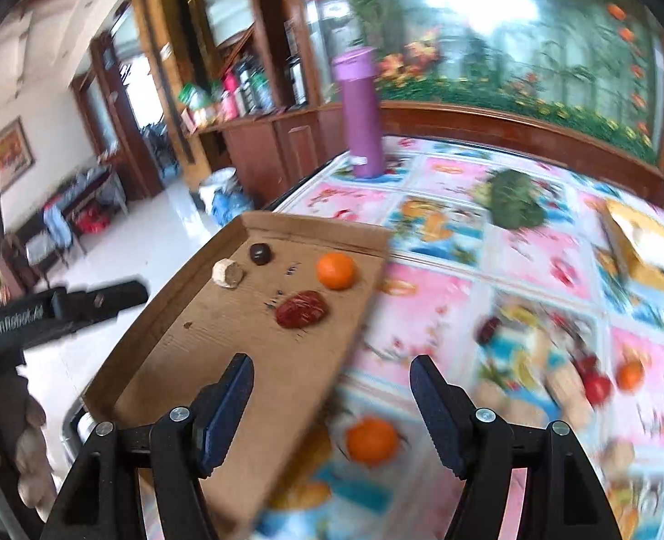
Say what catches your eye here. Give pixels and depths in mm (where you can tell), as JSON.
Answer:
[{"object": "red date", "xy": [488, 329], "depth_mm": 198}, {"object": "red fruit", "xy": [598, 386]}, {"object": "tall purple flask", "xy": [363, 110], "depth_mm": 383}, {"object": "yellow box", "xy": [655, 252]}]

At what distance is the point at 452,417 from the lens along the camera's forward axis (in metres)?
0.071

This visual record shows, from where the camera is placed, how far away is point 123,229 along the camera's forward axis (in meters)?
2.516

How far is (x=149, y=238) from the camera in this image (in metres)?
2.159

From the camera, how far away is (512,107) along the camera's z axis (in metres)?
0.863

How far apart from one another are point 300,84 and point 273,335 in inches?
60.08

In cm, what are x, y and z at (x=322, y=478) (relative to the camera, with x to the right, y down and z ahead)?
(-0.6, 13.8, 14.9)

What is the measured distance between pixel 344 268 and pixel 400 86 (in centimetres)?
121.0

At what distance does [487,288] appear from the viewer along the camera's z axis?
9.65 inches

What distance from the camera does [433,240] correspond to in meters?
0.309

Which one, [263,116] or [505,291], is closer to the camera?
[505,291]

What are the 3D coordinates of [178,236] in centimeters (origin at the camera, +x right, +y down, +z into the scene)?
(-125.3, -28.5, 204.3)

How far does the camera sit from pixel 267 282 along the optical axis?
294 millimetres

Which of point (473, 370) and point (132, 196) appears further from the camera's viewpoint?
point (132, 196)

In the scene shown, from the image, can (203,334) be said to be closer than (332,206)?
Yes

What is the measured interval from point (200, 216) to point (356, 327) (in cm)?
237.2

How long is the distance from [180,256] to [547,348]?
207.4 centimetres

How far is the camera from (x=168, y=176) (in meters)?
3.552
